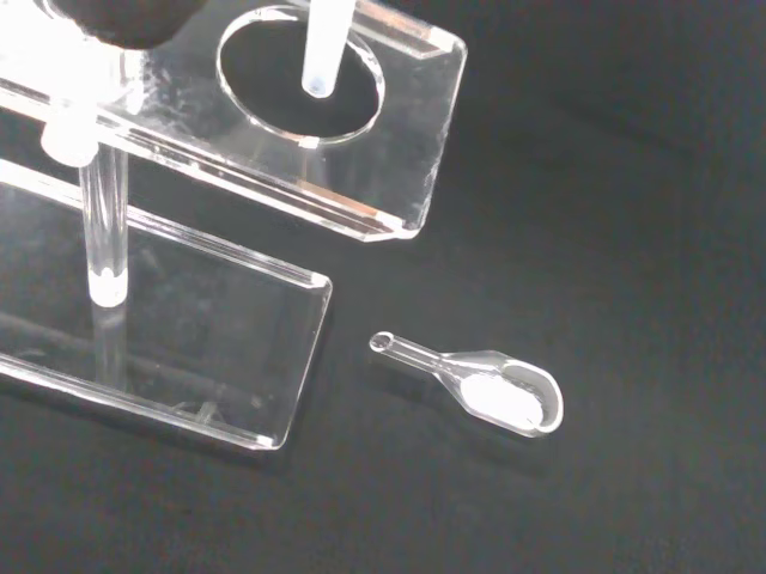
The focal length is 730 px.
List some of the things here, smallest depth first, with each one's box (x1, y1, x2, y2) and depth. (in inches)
clear glass weighing funnel: [0, 0, 466, 240]; 7.2 in
clear glass test tube: [79, 145, 128, 307]; 9.5 in
clear acrylic rack: [0, 0, 466, 450]; 13.2 in
clear glass weighing funnel: [370, 332, 564, 438]; 14.9 in

